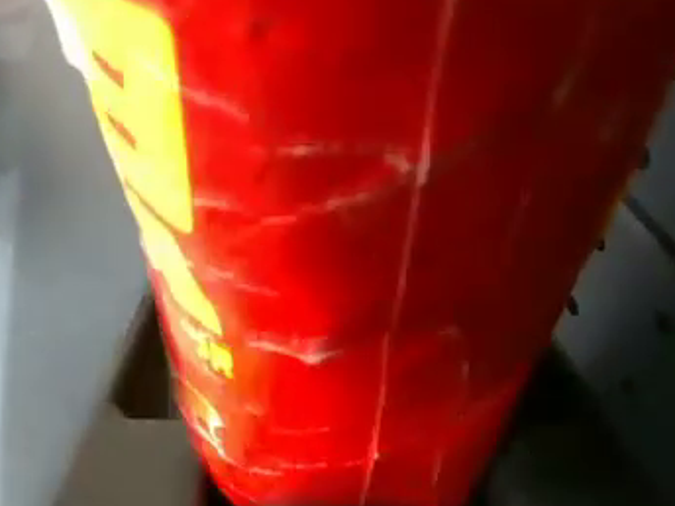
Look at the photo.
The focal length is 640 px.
[request] What's the camera's distance to point x=59, y=116?
[reply] Estimated at 0.272 m.
[request] Find the real distance, not the image one, between point x=59, y=116 and point x=26, y=301.
[reply] Straight line: 0.103 m.
[request] If I'm looking through this camera, how far away is point x=30, y=408?
[reply] Roughly 0.183 m from the viewpoint.
[request] How far off is point x=51, y=318 from whoever took this picture?
[reply] About 0.203 m from the camera.
[request] How much distance separates the camera from point x=26, y=301?
[reply] Around 0.206 m.
[request] please estimate depth for point x=57, y=401
[reply] I'd say 0.185 m.
